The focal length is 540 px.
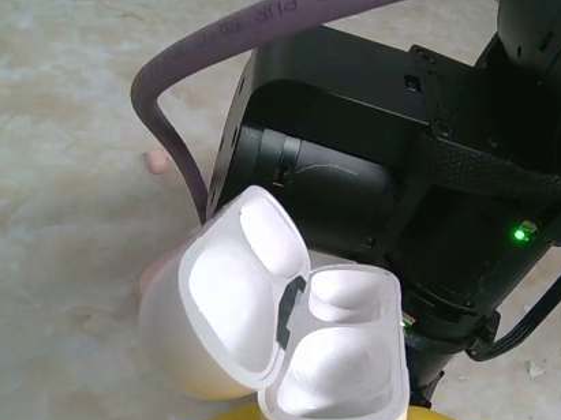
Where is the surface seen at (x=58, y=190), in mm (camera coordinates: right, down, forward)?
(-158, -14, 400)

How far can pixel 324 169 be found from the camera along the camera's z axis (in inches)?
6.26

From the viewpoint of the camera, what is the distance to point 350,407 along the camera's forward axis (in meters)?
0.074

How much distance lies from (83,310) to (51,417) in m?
0.069

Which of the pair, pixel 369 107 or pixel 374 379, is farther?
pixel 369 107

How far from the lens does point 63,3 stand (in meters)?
0.561

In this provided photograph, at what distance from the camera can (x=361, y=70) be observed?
158 millimetres

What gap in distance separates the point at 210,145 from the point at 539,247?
33.5 centimetres

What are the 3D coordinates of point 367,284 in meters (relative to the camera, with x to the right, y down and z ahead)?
(0.018, 0.016, 0.110)

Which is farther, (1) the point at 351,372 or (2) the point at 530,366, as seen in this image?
(2) the point at 530,366

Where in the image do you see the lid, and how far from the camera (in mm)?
(231, 300), 77 mm

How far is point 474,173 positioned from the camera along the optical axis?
0.150 meters

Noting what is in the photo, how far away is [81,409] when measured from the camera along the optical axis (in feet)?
0.976

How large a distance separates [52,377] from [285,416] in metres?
0.279

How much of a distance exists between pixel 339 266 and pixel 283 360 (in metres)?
0.039

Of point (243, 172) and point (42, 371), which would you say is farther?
point (42, 371)

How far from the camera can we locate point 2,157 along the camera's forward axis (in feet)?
1.341

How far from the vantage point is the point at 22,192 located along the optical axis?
0.391 m
